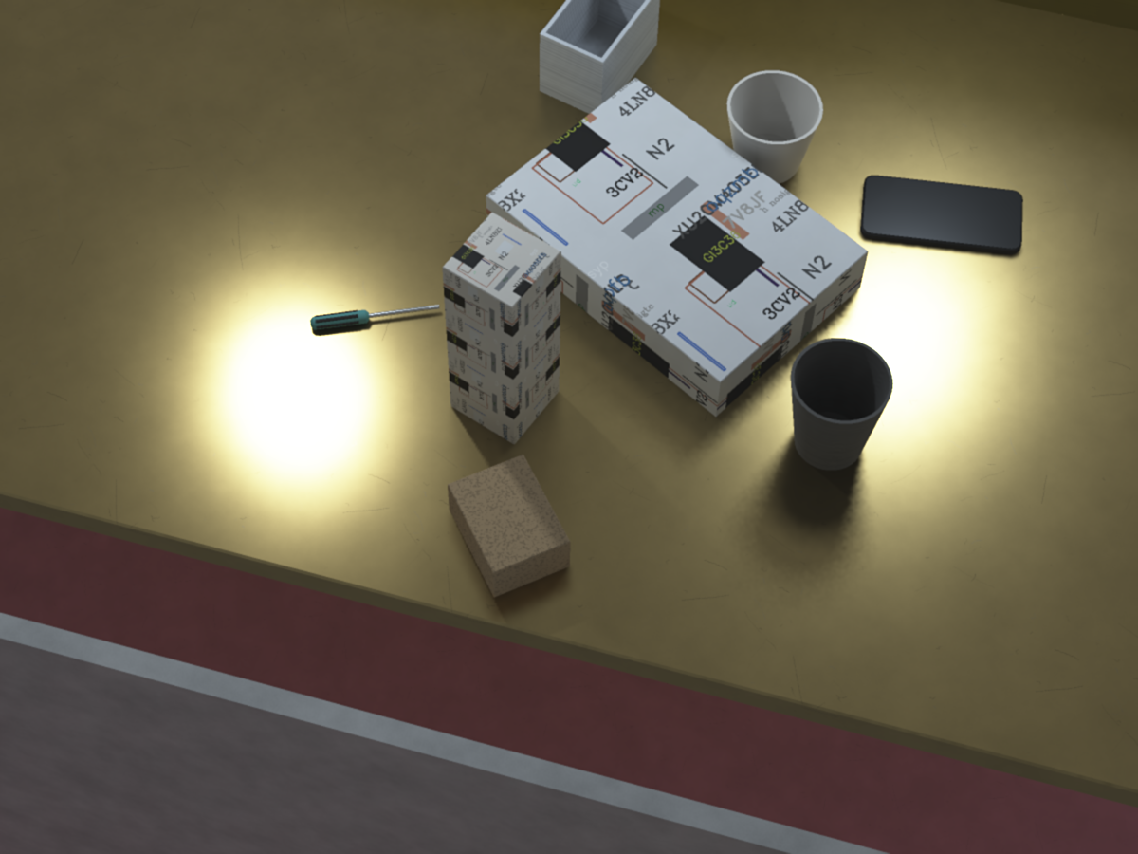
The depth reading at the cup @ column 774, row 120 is two hundred eleven centimetres.
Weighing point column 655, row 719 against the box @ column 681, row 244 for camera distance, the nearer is the box @ column 681, row 244.
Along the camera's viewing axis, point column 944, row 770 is two hundred seventy-six centimetres out.
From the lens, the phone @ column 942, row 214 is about two hundred six centimetres away.
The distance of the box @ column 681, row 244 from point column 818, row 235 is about thirteen centimetres.
